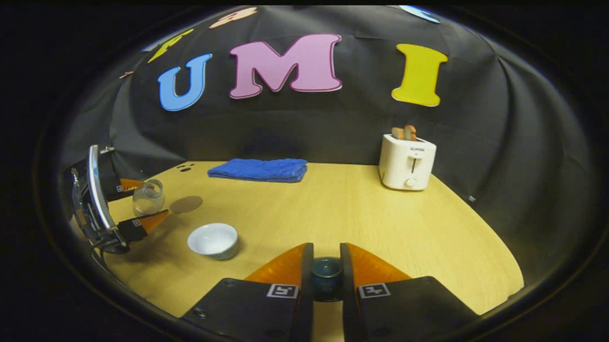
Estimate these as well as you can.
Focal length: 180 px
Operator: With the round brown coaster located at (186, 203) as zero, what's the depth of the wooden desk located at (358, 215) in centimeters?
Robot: Approximately -5.6 centimeters.
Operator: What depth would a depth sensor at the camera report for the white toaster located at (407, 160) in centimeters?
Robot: It's about 42.6 centimeters away.
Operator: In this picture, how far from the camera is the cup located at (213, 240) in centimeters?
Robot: 25.5 centimeters from the camera.
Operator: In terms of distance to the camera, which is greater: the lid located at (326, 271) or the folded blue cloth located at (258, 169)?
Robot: The folded blue cloth is further away.
